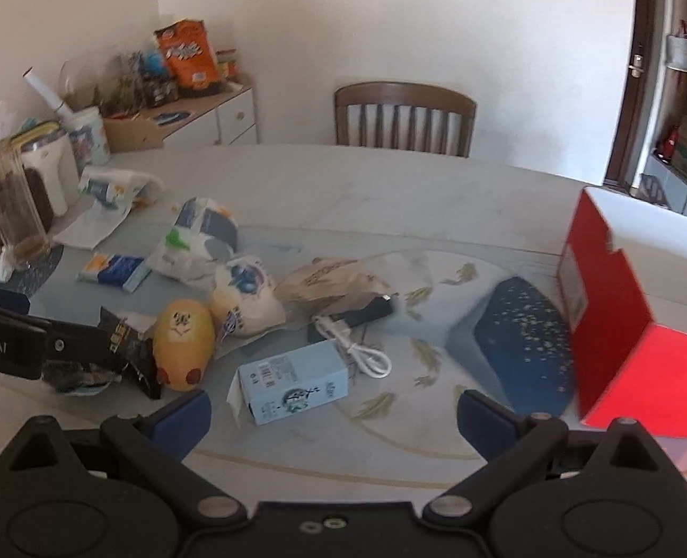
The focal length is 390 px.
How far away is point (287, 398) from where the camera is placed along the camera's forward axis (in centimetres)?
25.5

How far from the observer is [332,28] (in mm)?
1098

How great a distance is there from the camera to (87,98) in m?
0.76

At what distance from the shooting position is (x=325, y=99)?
1.26 meters

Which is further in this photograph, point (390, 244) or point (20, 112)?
point (20, 112)

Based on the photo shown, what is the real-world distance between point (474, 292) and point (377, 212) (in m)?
0.18

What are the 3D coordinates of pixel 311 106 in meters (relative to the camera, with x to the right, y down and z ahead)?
(-0.106, -0.598, 1.275)

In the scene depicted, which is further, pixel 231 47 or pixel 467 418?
pixel 231 47

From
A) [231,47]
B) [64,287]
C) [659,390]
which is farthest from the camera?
[231,47]

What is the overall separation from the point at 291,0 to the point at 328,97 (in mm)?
374

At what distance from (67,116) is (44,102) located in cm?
8.5

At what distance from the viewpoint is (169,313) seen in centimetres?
27.8

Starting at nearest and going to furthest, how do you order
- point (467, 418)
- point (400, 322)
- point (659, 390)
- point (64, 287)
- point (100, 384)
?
1. point (467, 418)
2. point (659, 390)
3. point (100, 384)
4. point (400, 322)
5. point (64, 287)

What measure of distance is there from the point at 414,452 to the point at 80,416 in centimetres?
25.9

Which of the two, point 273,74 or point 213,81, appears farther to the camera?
point 273,74

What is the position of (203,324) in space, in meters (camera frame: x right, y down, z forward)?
(-0.105, 0.034, 0.284)

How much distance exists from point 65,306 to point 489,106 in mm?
1297

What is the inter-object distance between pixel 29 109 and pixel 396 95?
103.6 cm

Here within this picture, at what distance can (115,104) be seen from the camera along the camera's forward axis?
86.6 cm

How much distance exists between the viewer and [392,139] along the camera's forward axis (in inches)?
50.65

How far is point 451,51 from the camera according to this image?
109.3 cm

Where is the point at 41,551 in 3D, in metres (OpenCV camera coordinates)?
(-0.043, 0.038, 0.033)

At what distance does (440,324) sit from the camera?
34.3 cm
